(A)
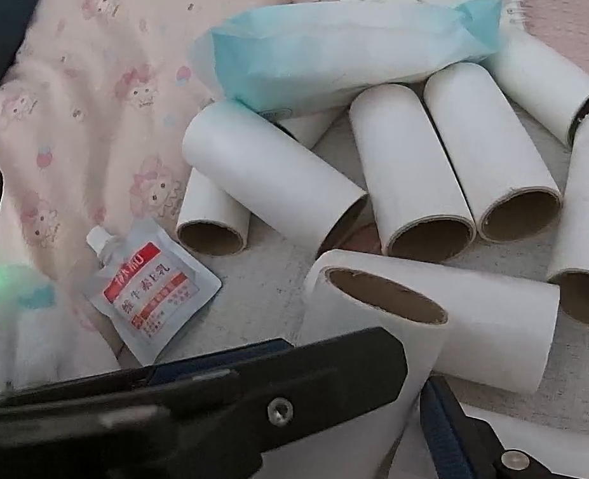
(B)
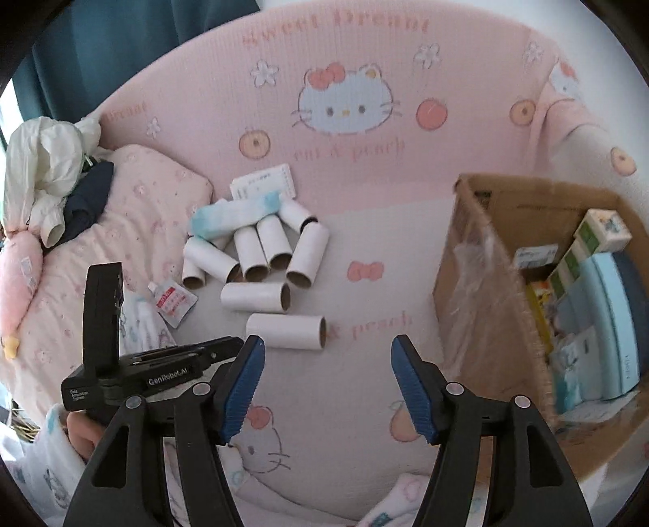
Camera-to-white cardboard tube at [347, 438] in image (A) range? around 10.1 cm
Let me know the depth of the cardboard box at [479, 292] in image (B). around 17.1 cm
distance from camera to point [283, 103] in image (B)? around 39.3 cm
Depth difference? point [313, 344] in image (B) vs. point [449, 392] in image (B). around 23.2 cm
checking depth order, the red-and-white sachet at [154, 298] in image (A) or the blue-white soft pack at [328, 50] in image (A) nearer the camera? the blue-white soft pack
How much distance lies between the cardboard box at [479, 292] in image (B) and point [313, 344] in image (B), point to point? around 20.2 cm
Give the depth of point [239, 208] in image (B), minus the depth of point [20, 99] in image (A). 14.8 cm
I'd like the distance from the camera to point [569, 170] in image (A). around 15.2 cm
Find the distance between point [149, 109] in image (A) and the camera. around 28.5 cm
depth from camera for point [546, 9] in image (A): around 20.4 cm
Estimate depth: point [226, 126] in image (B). around 41.9 cm
